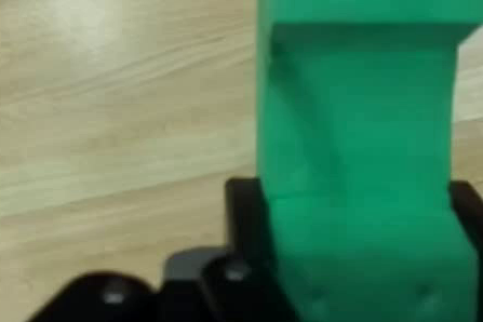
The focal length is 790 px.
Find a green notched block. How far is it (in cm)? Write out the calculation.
Location: (365, 104)
Endpoints: (258, 122), (451, 127)
Span in the image = sqrt((451 - 258)^2 + (127 - 122)^2) = 193 px
Physical span: about 3.7 cm
Depth = focal length * physical span / span in the image = 790 * 3.7 / 193 = 15.1 cm
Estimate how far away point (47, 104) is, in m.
0.402
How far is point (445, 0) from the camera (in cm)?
13.8
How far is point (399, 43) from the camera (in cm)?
14.7
